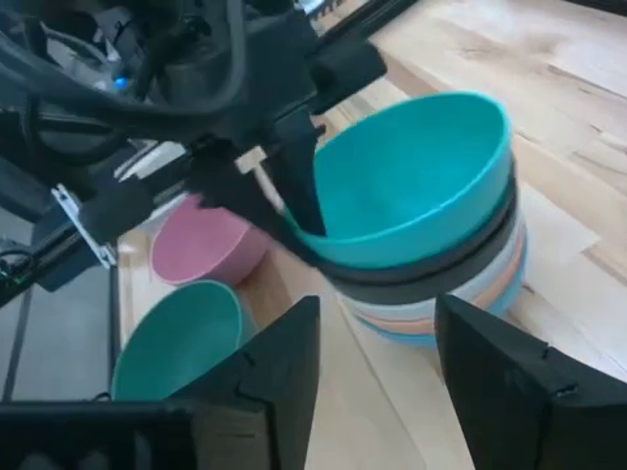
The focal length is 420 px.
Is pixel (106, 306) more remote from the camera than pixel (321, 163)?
yes
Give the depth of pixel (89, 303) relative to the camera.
225.7 centimetres
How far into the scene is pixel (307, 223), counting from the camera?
25.9 centimetres
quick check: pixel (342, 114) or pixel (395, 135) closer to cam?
pixel (395, 135)
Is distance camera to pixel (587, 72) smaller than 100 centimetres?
yes
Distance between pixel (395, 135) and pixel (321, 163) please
5.9 centimetres
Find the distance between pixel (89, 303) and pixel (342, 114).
210.4 centimetres
